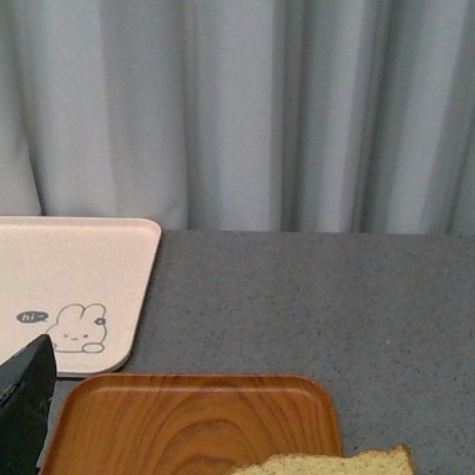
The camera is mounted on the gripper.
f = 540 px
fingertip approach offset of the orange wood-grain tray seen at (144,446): 192 mm
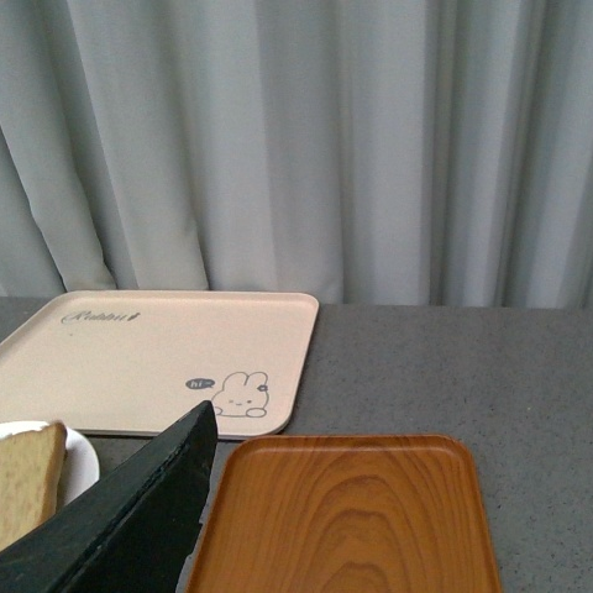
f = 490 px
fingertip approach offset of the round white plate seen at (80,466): 197 mm
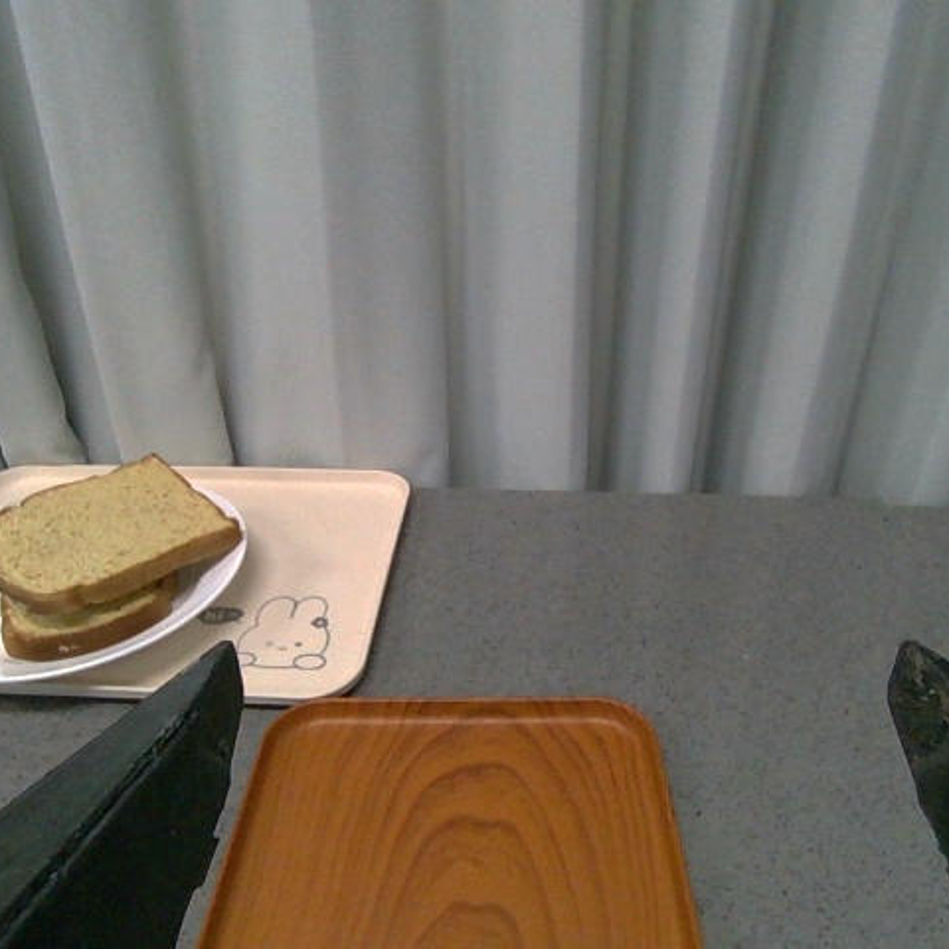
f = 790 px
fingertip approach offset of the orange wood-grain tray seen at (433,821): 183 mm
